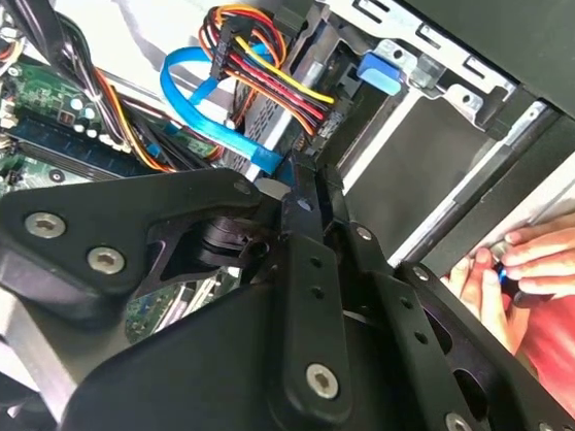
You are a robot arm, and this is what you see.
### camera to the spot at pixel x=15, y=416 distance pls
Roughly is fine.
approximately 320 mm

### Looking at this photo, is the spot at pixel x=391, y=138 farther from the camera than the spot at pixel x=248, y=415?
yes

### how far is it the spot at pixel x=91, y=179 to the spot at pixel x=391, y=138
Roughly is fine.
approximately 234 mm

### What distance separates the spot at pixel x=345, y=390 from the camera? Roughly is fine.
approximately 67 mm

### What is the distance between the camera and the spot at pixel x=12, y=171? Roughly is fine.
approximately 308 mm

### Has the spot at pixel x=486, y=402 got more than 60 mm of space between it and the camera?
yes

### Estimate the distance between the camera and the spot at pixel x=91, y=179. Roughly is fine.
approximately 323 mm

